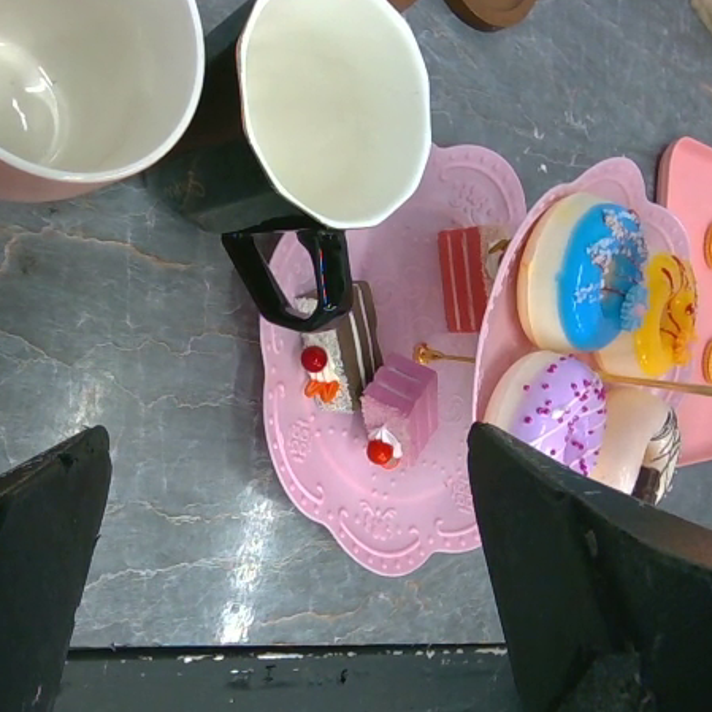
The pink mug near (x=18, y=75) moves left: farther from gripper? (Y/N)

Y

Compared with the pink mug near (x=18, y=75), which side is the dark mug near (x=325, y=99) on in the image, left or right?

right

